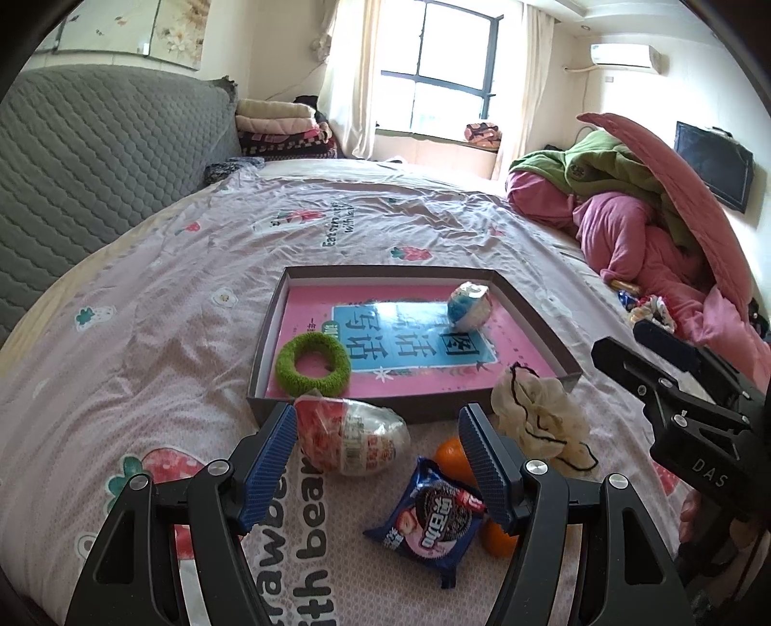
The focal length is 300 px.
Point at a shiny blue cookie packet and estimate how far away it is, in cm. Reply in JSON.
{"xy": [429, 522], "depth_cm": 15.1}
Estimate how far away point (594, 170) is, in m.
0.637
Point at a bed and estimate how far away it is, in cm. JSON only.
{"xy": [144, 337], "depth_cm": 26.2}
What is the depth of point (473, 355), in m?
0.302
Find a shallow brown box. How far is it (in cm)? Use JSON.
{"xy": [269, 332], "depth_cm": 28.1}
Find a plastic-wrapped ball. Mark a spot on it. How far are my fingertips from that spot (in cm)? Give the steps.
Where the fingertips would meet: pixel (380, 407), depth ~ 13.1 cm
Plastic-wrapped ball: pixel (469, 306), depth ~ 30.1 cm
Forward = object depth - fingertip depth = 30.1 - 13.1 = 17.0 cm
Right of the fingertips ~ 9.2 cm
Down from the fingertips ~ -6.0 cm
Straight-line distance = sqrt(forward**2 + right**2 + down**2) = sqrt(17.0**2 + 9.2**2 + (-6.0)**2) = 20.2 cm
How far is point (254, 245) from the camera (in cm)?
46.6
